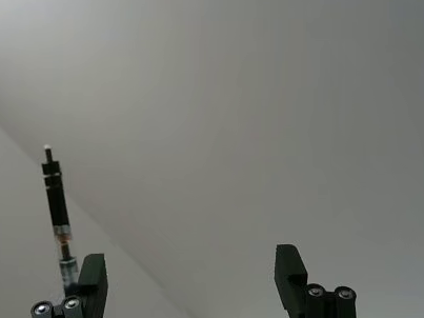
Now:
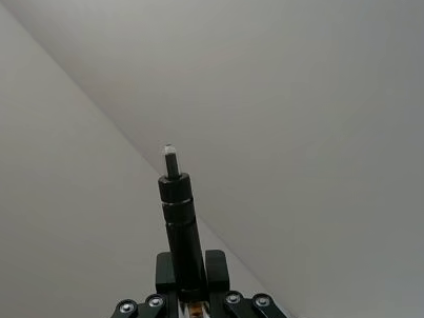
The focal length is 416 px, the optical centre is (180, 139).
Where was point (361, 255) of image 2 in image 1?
[241, 257]
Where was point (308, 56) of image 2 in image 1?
[177, 102]
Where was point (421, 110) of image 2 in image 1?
[252, 138]
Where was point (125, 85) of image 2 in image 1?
[45, 128]
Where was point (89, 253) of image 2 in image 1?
[15, 278]
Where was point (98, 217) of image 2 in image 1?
[22, 246]
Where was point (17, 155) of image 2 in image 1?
out of view
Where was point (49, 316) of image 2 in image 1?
out of view
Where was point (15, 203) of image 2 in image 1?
out of view
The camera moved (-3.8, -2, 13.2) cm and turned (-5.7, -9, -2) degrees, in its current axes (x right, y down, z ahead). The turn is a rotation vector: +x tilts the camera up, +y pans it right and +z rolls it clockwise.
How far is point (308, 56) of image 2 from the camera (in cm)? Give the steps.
In image 1: (177, 102)
Lens distortion: small
Corrected for the turn = (177, 102) rotated by (5.7, 9, 2) degrees = (245, 60)
Parallax in x = 245 - 308 = -63 px
Pixels from centre = 245 - 180 = 65 px
Depth = (focal length × move right - pixels from centre × move ahead) / parallax = (416 × (-3.8) - 65 × 13.2) / (-63) = (-1580.8 - 858) / (-63) = -2438.8 / (-63) = 38.7 cm
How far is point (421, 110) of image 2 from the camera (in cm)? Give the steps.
In image 1: (252, 138)
Lens distortion: small
Corrected for the turn = (252, 138) rotated by (5.7, 9, 2) degrees = (323, 99)
Parallax in x = 323 - 421 = -98 px
Pixels from centre = 323 - 180 = 143 px
Depth = (focal length × move right - pixels from centre × move ahead) / parallax = (416 × (-3.8) - 143 × 13.2) / (-98) = (-1580.8 - 1887.6) / (-98) = -3468.4 / (-98) = 35.4 cm
